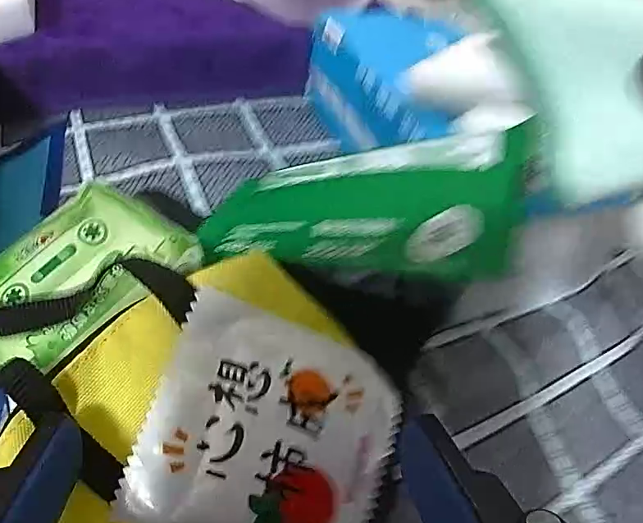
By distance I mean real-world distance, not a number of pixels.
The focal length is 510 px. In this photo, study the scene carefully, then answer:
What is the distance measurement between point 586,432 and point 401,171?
13.3 cm

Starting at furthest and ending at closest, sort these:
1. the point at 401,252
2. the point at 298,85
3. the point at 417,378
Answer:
1. the point at 298,85
2. the point at 417,378
3. the point at 401,252

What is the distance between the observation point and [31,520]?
0.07 metres

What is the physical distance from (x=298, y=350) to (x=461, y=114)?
9.6 centimetres

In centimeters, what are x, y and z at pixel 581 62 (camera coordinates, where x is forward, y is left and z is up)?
(10.8, -6.7, 5.0)

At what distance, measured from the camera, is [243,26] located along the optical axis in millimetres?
318

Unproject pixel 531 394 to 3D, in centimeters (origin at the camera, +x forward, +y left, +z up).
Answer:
(17.5, -8.1, -4.8)

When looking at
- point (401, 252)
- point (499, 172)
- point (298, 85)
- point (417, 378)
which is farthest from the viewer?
point (298, 85)

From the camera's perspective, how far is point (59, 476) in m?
0.08

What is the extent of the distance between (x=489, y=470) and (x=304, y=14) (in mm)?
311

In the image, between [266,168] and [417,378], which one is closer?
[417,378]

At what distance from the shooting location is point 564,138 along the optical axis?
0.364 ft

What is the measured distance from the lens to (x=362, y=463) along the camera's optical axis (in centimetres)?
12.3

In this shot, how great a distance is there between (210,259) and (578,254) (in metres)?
0.14

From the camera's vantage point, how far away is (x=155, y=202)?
0.657 feet

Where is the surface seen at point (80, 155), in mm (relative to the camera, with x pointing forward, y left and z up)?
(210, 109, 50)

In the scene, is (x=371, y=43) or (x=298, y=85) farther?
(x=298, y=85)

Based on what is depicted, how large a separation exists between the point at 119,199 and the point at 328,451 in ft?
0.35

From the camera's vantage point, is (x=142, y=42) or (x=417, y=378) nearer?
(x=417, y=378)

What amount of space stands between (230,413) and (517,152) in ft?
0.29

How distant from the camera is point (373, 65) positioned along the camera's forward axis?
0.20m

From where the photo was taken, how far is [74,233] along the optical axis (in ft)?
0.48

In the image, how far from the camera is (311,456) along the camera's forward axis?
0.12 metres
